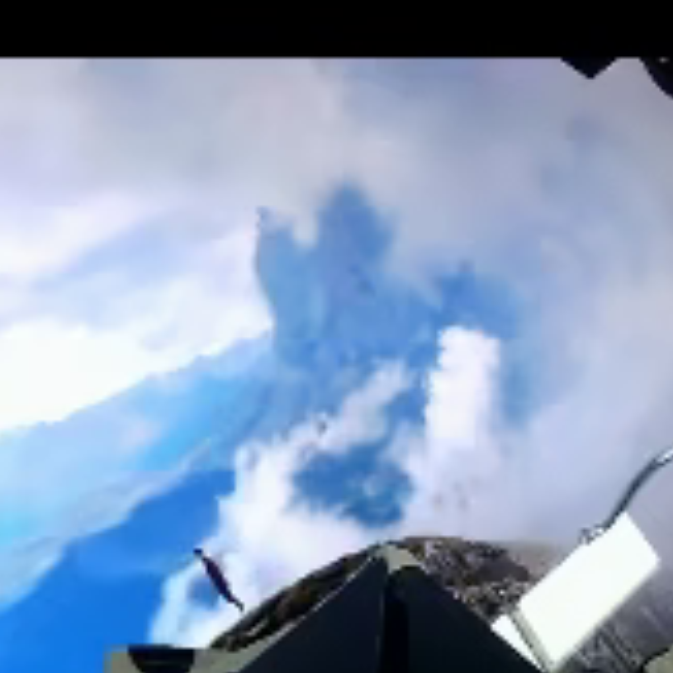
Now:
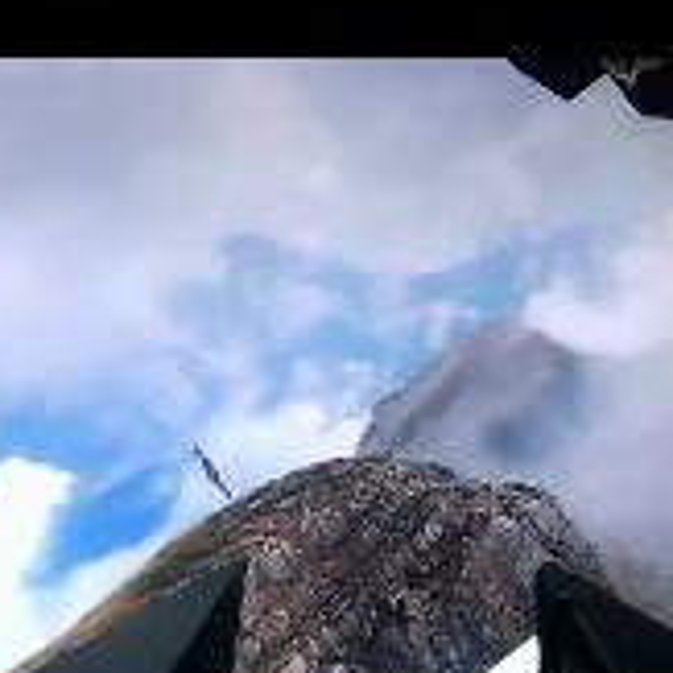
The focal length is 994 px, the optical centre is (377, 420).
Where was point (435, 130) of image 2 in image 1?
[456, 125]
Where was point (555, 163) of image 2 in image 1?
[587, 162]
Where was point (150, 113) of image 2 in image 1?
[127, 111]
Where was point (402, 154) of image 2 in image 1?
[422, 156]
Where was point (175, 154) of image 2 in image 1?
[159, 164]
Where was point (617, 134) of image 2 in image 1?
[647, 125]
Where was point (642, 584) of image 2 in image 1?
out of view
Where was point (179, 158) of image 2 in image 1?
[165, 169]
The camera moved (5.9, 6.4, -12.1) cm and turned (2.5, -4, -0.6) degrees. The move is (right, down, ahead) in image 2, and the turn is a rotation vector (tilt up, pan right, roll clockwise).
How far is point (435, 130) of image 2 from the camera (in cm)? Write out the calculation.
In image 1: (456, 125)
Lens distortion: small
With the camera's turn undone = (456, 125) rotated by (-2.5, 4, 0.6) degrees = (528, 171)
Parallax in x = 528 - 435 = 93 px
Pixels from centre = 528 - 377 = 151 px
Depth = (focal length * move right - pixels from centre * move ahead) / parallax = (994 * 5.9 - 151 * (-12.1)) / 93 = (5864.6 - (-1827.1)) / 93 = 7691.7 / 93 = 82.7 cm
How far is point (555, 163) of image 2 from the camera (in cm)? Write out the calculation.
In image 1: (587, 162)
Lens distortion: small
With the camera's turn undone = (587, 162) rotated by (-2.5, 4, 0.6) degrees = (661, 206)
Parallax in x = 661 - 555 = 106 px
Pixels from centre = 661 - 377 = 284 px
Depth = (focal length * move right - pixels from centre * move ahead) / parallax = (994 * 5.9 - 284 * (-12.1)) / 106 = (5864.6 - (-3436.4)) / 106 = 9301 / 106 = 87.7 cm
